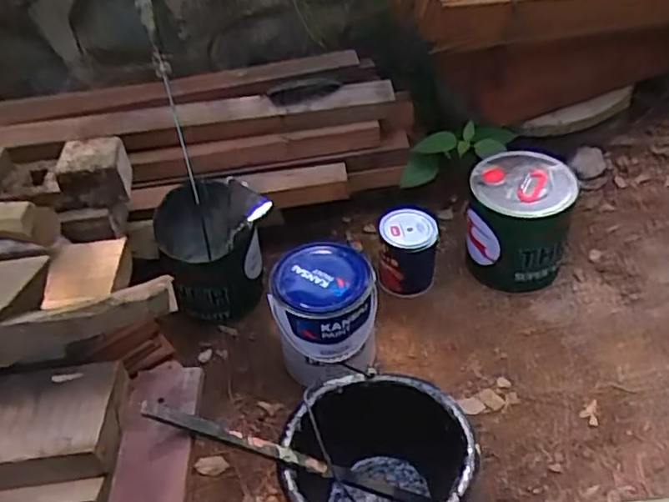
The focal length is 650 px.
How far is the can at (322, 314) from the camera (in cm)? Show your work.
Opposite edges: (316, 241), (316, 384)
Actual span ≈ 24.0 cm
Span in the image = 384 - 241 = 143 px
Depth = focal length · actual span / span in the image = 650 · 24.0 / 143 = 109.1 cm
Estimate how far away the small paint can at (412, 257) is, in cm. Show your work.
Opposite edges: (408, 206), (408, 296)
Actual span ≈ 16.9 cm
Span in the image = 296 - 206 = 90 px
Depth = focal length · actual span / span in the image = 650 · 16.9 / 90 = 122.1 cm
